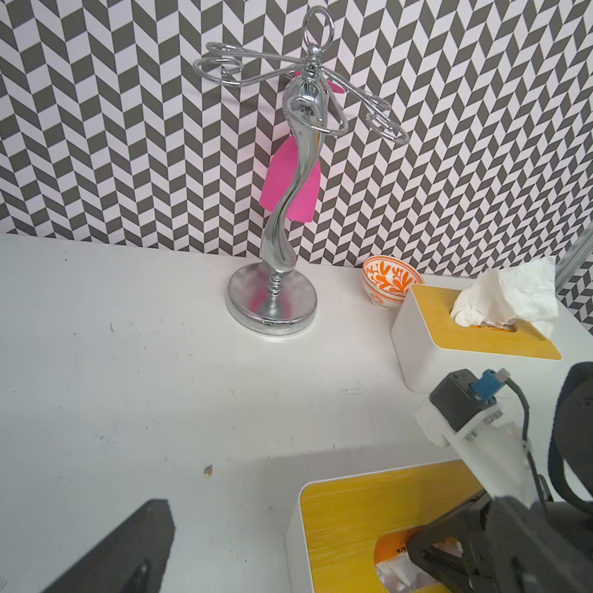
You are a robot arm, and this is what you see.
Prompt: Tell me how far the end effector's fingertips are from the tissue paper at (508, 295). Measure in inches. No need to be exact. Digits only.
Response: 17

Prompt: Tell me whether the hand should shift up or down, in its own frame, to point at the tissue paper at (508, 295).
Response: down

